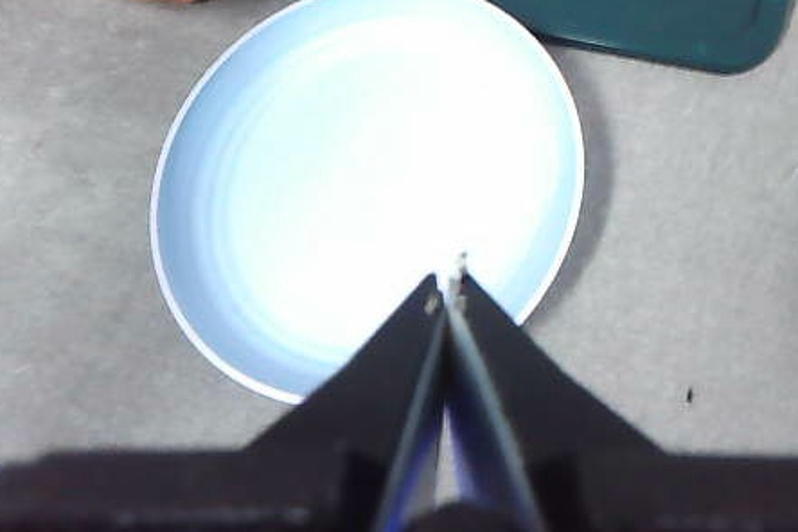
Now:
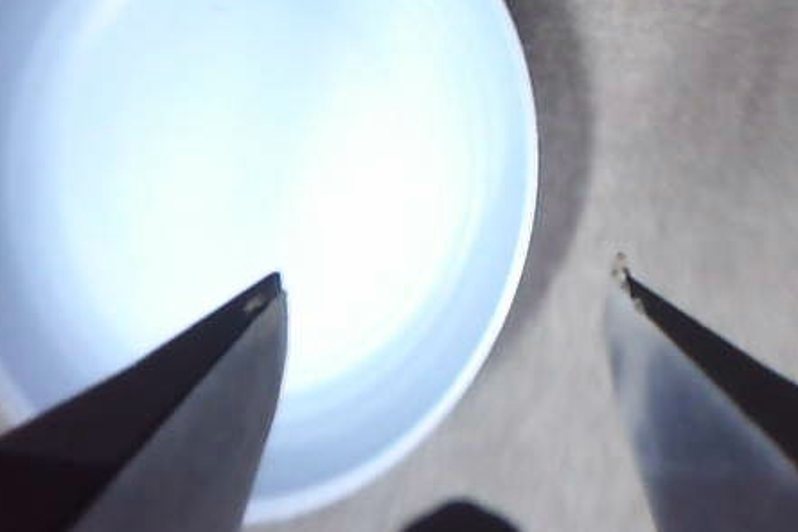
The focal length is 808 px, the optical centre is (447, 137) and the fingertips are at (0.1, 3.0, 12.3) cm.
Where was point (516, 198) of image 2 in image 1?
[567, 201]
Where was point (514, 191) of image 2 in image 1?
[566, 194]
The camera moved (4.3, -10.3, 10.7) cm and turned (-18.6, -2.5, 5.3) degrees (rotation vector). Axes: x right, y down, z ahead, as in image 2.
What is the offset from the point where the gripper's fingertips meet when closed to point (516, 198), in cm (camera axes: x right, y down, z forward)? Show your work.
Same point in image 1: (567, 201)
Lens distortion: small
Corrected for the turn = (567, 201) rotated by (18.6, 2.5, -5.3) degrees = (601, -79)
Shift in y = -79 − 198 = -277 px
Pixels from centre = -79 − 137 = -216 px
Depth = (focal length × move down − pixels from centre × move ahead) ÷ shift = (808 × (-10.3) − (-216) × 10.7) ÷ (-277) = (-8322.4 − (-2311.2)) ÷ (-277) = -6011.2 ÷ (-277) = 21.7 cm
Right of the camera = (x − centre x) × depth ÷ focal length = (516 − 447) × 21.7 ÷ 808 = 1.9 cm
Down from the camera = (y − centre y) × depth ÷ focal length = (198 − 137) × 21.7 ÷ 808 = 1.6 cm
From the fingertips = (right, down, depth) − fingertips = (1.9, 1.6, 21.7) − (0.1, 3.0, 12.3) = (1.8, -1.4, 9.4) cm
Between the fingers? no
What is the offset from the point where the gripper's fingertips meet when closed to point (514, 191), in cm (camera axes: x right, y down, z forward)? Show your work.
Same point in image 1: (566, 194)
Lens distortion: small
Corrected for the turn = (566, 194) rotated by (18.6, 2.5, -5.3) degrees = (600, -87)
Shift in y = -87 − 191 = -278 px
Pixels from centre = -87 − 137 = -224 px
Depth = (focal length × move down − pixels from centre × move ahead) ÷ shift = (808 × (-10.3) − (-224) × 10.7) ÷ (-278) = (-8322.4 − (-2396.8)) ÷ (-278) = -5925.6 ÷ (-278) = 21.3 cm
Right of the camera = (x − centre x) × depth ÷ focal length = (514 − 447) × 21.3 ÷ 808 = 1.8 cm
Down from the camera = (y − centre y) × depth ÷ focal length = (191 − 137) × 21.3 ÷ 808 = 1.4 cm
From the fingertips = (right, down, depth) − fingertips = (1.8, 1.4, 21.3) − (0.1, 3.0, 12.3) = (1.7, -1.6, 9.0) cm
Between the fingers? no
